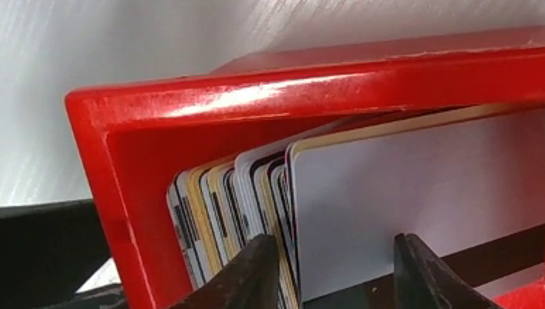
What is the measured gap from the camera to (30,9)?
0.23 metres

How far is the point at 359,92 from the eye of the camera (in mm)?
121

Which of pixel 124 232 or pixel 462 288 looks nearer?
pixel 462 288

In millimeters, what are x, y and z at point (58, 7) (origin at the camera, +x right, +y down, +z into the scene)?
(-74, -52, 227)

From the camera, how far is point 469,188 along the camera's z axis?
140 millimetres

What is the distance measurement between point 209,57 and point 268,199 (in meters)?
0.09

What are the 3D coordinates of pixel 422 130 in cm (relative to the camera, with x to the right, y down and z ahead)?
(3.4, -0.5, 13.5)

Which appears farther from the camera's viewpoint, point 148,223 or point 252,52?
point 252,52

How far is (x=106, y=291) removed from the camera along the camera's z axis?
167 mm

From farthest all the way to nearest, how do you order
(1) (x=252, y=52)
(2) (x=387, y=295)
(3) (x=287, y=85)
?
1. (1) (x=252, y=52)
2. (2) (x=387, y=295)
3. (3) (x=287, y=85)

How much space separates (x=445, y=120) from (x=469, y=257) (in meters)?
0.04

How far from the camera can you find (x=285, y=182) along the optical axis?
0.453 ft

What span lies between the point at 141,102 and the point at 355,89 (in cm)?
4.7

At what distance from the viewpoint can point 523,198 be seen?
0.14 meters

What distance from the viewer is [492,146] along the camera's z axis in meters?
0.14

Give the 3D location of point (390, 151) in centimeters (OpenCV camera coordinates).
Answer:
(2.7, -0.1, 13.5)

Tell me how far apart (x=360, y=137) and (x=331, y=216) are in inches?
0.75

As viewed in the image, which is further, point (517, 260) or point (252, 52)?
point (252, 52)

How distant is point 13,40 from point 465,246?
0.18 metres

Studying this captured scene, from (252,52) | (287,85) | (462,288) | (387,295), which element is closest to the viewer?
(462,288)

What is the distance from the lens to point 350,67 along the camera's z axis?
0.397 ft

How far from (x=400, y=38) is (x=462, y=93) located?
3.06 inches

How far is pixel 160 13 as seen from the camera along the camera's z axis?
0.702 ft
